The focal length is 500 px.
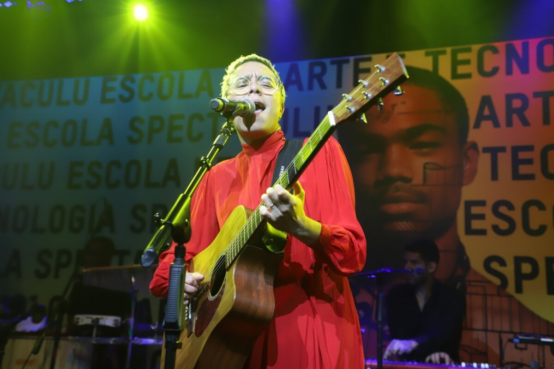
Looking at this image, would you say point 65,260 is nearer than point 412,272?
No

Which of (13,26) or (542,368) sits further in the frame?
(13,26)

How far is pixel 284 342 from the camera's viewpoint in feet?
6.08

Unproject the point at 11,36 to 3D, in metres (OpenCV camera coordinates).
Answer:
(-3.19, -1.78, 5.97)

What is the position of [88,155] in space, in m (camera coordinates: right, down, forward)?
(-2.23, -0.34, 5.89)

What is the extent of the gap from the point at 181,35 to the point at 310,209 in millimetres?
4068

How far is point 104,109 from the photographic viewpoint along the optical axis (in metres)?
5.98

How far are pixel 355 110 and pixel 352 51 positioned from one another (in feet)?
11.9

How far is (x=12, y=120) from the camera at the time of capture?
6246 millimetres

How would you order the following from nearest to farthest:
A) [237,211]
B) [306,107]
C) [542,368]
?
[237,211] < [542,368] < [306,107]

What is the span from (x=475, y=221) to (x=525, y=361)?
4.30 ft

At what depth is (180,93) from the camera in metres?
5.74

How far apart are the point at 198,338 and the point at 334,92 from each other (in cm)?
374

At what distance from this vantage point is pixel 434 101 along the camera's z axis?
16.3ft

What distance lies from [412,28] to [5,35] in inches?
187

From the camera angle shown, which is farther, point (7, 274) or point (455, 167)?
point (7, 274)

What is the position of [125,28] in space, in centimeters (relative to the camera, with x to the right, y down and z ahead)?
(-172, -177, 565)

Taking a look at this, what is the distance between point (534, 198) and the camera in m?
4.57

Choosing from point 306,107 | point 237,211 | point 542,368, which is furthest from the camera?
point 306,107

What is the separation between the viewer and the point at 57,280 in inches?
225

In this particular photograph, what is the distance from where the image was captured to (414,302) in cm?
491

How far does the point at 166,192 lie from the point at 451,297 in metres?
3.18

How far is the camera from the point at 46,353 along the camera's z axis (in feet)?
17.7
